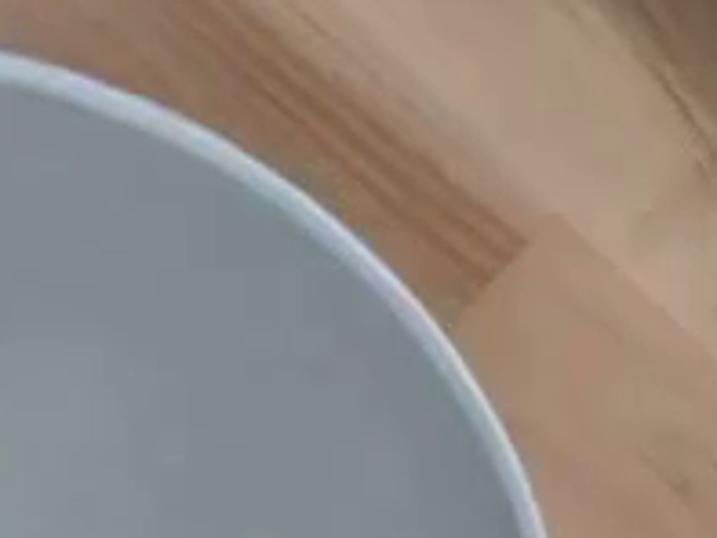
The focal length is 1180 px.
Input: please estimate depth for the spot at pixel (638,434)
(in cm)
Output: approx. 20.9cm
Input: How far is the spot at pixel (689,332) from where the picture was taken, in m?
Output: approx. 0.206m
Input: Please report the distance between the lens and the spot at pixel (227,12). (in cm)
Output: approx. 19.9cm
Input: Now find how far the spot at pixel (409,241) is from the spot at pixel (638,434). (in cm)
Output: approx. 5.4cm
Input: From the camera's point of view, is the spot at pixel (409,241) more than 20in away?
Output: nope
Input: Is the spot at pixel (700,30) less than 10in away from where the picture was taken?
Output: yep
